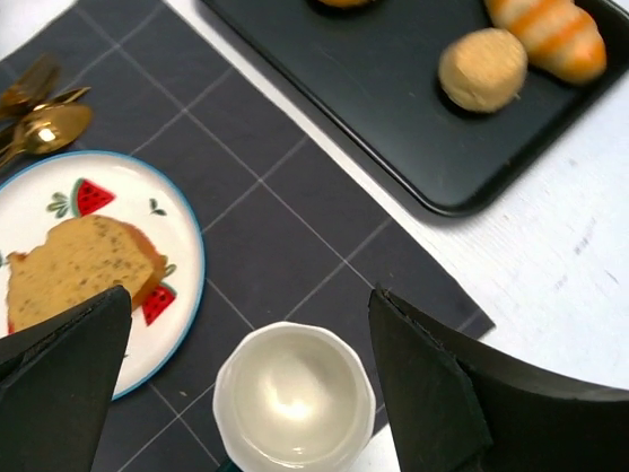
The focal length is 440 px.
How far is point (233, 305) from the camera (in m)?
0.350
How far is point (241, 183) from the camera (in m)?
0.373
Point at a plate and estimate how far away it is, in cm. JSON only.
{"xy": [31, 215], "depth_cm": 37.3}
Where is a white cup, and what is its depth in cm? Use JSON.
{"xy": [294, 405], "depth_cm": 26.1}
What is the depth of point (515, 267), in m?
0.344
